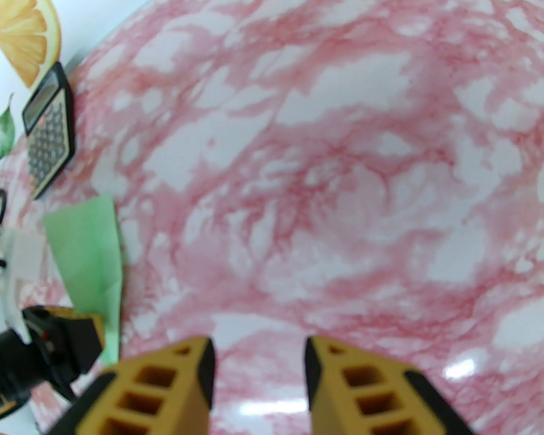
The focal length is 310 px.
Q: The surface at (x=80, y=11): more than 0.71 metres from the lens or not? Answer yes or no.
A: no
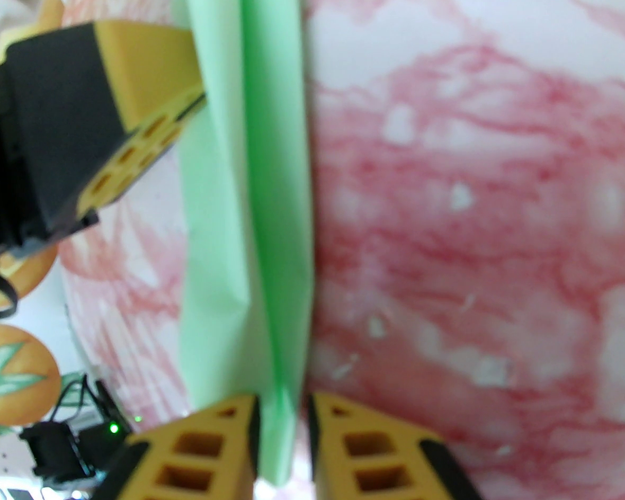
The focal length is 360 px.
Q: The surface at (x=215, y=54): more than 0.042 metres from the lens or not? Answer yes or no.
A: yes
